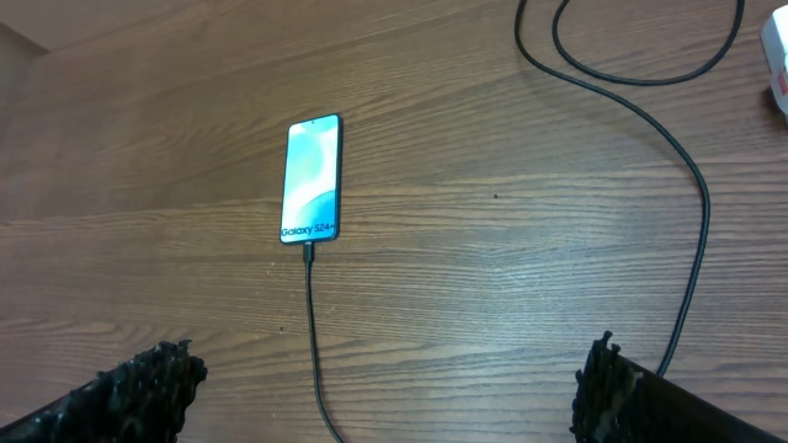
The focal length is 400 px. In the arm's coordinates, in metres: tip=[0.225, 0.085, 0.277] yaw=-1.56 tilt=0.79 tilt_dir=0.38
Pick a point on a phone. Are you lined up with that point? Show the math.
Phone: pixel (313, 158)
Going straight down, the gripper lands at: (502, 348)
Offset right in the picture: about -0.206 m
Offset up in the picture: about 0.216 m
Picture right, in the arm's axes = (cos(yaw), sin(yaw)) = (cos(-1.56), sin(-1.56)) = (0.011, -1.000)
Picture up, in the arm's axes = (-sin(yaw), cos(yaw)) = (1.000, 0.011)
Move = offset right * picture right + offset up * picture up = -0.206 * (0.011, -1.000) + 0.216 * (1.000, 0.011) = (0.214, 0.208) m
New position = tip + move = (0.225, 0.085) + (0.214, 0.208) = (0.439, 0.293) m
Distance to move = sqrt(0.214^2 + 0.208^2) = 0.298 m
Lined up (within 0.02 m)? 0.298 >= 0.02, so no
